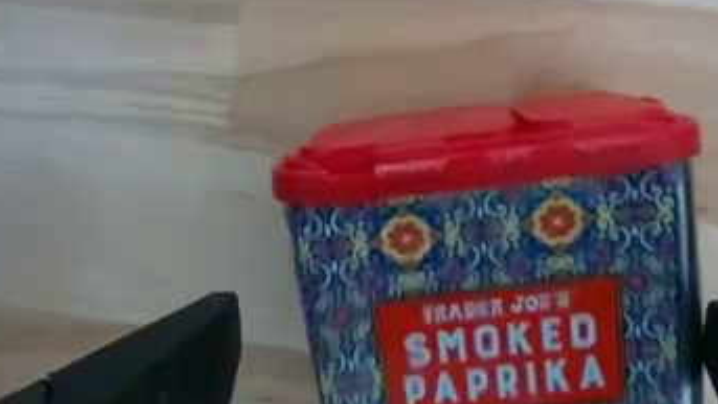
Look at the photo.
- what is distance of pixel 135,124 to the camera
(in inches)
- 5.9 inches
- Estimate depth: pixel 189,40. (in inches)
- 5.7 inches
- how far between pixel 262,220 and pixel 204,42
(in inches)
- 1.6 inches
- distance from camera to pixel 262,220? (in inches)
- 6.0 inches
